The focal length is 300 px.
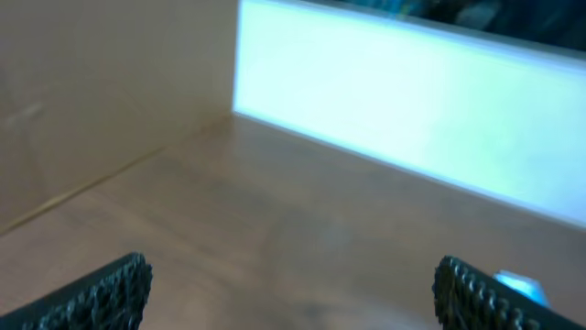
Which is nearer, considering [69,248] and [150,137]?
[69,248]

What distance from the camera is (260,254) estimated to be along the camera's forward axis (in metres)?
0.535

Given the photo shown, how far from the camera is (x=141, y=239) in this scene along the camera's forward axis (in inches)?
20.60

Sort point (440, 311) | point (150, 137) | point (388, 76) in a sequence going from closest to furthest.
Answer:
point (440, 311)
point (150, 137)
point (388, 76)

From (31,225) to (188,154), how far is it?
340mm

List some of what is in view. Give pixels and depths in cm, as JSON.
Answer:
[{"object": "cardboard-coloured panel", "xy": [101, 101], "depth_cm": 56.8}]

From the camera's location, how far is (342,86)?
0.852 m

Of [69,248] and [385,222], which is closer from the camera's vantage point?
[69,248]

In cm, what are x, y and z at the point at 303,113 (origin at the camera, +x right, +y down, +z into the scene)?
(2.6, -16.1, 93.3)

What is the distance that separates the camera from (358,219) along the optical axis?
0.655 m

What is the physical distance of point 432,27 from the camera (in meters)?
0.728

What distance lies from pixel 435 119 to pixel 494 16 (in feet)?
0.882

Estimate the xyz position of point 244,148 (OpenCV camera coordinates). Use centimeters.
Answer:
(-14.3, -4.7, 83.6)

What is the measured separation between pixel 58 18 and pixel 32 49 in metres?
0.062

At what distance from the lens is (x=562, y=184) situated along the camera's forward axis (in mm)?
762

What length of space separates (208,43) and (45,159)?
0.464 metres

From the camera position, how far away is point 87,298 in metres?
0.068

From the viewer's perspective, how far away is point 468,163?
0.821 metres
